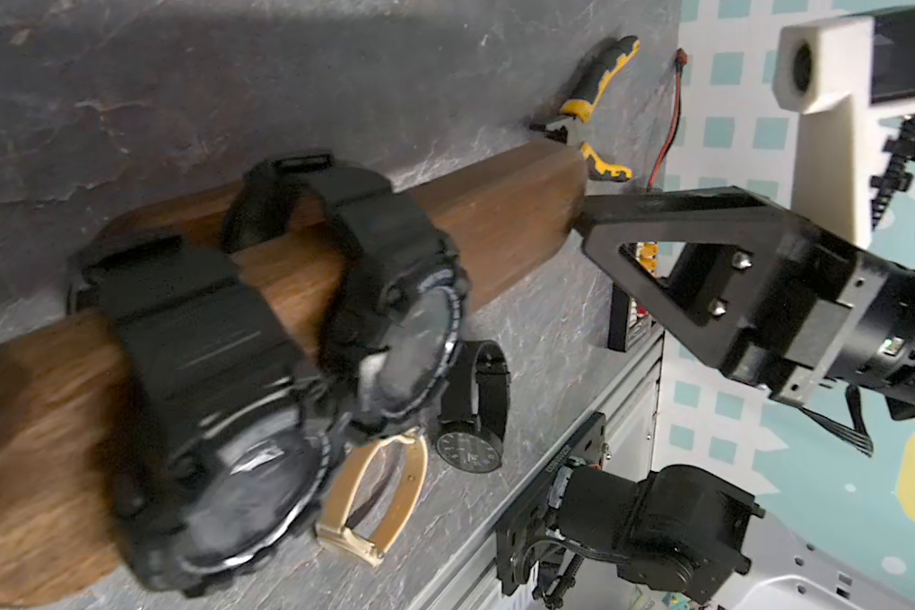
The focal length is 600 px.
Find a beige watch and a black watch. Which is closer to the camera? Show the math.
Beige watch: at (341, 532), depth ≈ 27.4 cm
Black watch: at (239, 442), depth ≈ 11.1 cm
Comparison: 11.1 < 27.4
Closer: black watch
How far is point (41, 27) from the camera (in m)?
0.165
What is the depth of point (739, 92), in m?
0.629
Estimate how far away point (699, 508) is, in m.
0.446
